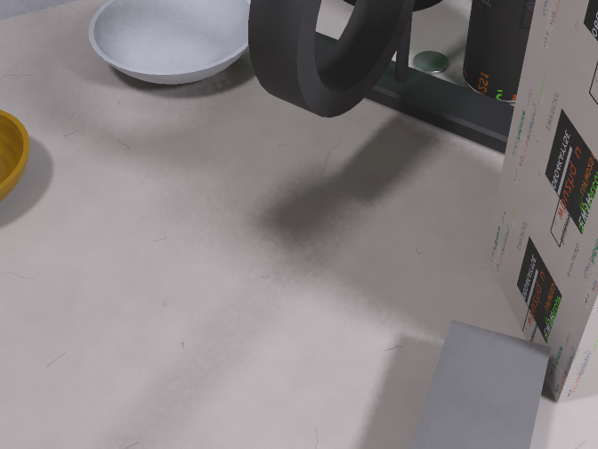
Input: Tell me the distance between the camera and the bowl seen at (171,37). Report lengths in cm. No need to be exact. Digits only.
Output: 53
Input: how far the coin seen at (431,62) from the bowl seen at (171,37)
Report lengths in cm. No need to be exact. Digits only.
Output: 16
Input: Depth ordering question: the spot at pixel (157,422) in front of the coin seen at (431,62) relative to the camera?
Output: yes
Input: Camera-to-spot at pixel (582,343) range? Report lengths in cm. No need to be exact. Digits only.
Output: 32
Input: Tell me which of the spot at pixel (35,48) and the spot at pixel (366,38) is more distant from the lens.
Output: spot at pixel (35,48)
